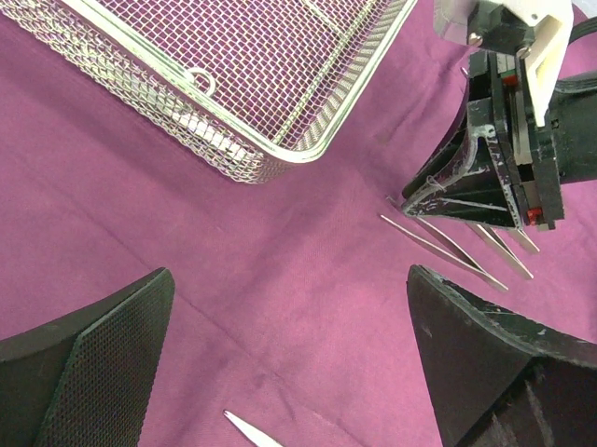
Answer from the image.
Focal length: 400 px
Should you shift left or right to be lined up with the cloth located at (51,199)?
left
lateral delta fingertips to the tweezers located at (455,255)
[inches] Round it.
5 in to the right
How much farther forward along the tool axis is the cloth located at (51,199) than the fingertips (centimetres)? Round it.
about 7 cm
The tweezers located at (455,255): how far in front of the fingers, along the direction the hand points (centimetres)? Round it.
about 11 cm
